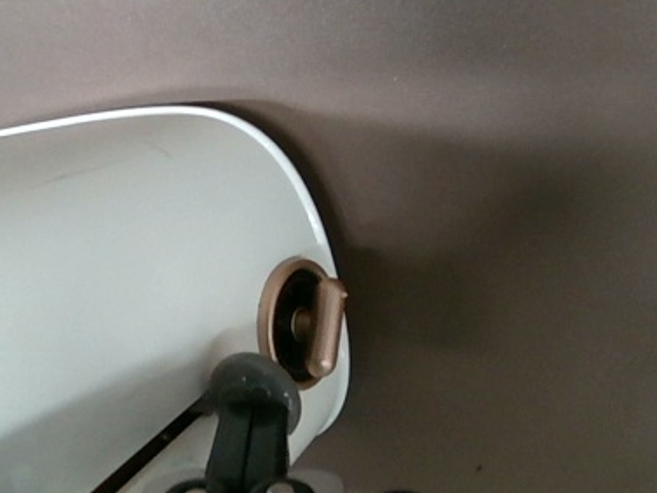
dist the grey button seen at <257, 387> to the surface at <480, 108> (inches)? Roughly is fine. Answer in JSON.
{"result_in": 4}
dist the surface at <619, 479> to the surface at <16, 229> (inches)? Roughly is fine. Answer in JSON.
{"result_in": 8}
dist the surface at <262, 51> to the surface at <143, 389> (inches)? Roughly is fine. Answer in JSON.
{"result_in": 5}
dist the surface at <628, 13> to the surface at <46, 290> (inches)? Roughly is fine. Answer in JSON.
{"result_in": 6}
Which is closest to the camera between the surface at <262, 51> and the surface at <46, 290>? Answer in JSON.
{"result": "surface at <46, 290>"}
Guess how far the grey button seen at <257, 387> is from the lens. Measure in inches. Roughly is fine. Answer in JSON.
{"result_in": 6}
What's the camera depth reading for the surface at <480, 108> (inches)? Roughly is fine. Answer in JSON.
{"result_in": 8}
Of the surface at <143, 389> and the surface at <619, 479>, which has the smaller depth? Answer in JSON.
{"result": "surface at <143, 389>"}
